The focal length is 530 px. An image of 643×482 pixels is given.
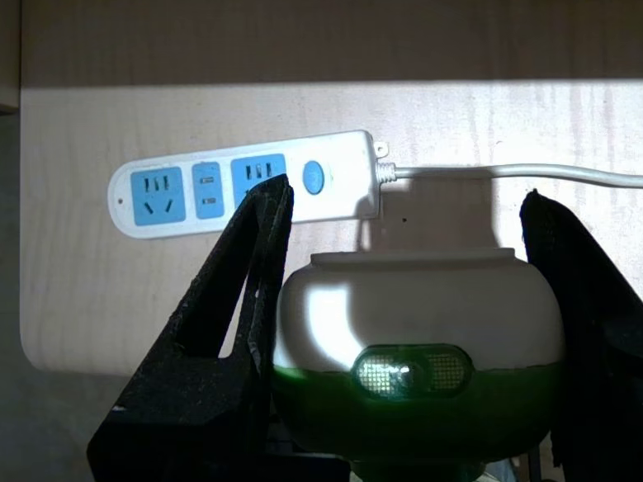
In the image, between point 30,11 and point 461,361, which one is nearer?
point 461,361

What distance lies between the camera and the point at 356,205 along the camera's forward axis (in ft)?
1.059

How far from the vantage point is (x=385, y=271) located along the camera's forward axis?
82mm

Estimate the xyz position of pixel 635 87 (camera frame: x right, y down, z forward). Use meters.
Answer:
(0.193, -0.095, 0.309)

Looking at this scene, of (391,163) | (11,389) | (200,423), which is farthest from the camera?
(11,389)

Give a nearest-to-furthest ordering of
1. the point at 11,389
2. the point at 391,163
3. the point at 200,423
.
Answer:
the point at 200,423 → the point at 391,163 → the point at 11,389

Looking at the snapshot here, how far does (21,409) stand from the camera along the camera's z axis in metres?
1.421

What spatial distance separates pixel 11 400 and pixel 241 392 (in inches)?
63.13

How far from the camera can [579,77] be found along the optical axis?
0.315 meters

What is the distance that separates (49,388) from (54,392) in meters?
0.014

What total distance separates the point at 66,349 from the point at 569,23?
0.406 meters

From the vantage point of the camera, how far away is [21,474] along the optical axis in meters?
1.451

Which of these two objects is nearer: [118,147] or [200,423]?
[200,423]

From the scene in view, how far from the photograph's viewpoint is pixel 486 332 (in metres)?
0.075

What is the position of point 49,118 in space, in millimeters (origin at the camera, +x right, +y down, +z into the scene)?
(-189, -86, 384)

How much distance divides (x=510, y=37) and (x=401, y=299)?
0.298m

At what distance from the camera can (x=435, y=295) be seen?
0.078m

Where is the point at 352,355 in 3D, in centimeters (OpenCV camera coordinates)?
(0.5, 1.6, 7.6)

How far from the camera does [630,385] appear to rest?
0.222 ft

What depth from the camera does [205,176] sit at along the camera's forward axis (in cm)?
33.7

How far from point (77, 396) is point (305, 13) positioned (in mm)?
1298

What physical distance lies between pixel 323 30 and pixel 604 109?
0.185 m

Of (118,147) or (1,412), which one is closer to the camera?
(118,147)
